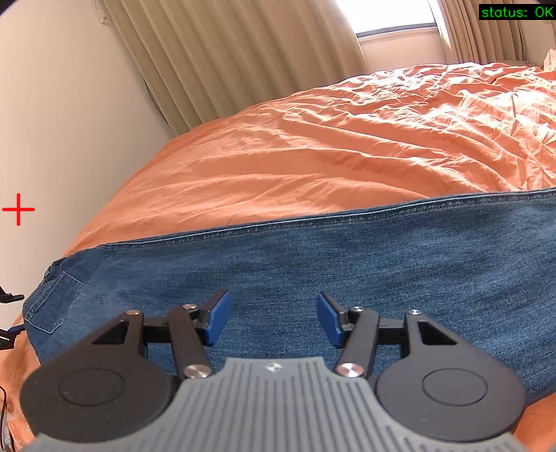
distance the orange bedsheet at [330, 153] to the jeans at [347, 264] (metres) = 0.209
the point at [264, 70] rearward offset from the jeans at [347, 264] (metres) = 1.170
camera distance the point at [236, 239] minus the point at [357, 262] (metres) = 0.092
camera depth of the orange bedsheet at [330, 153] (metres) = 0.374
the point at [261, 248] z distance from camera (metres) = 0.288
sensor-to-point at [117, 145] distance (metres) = 1.407
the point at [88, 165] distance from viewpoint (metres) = 1.199
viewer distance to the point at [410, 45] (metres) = 1.133
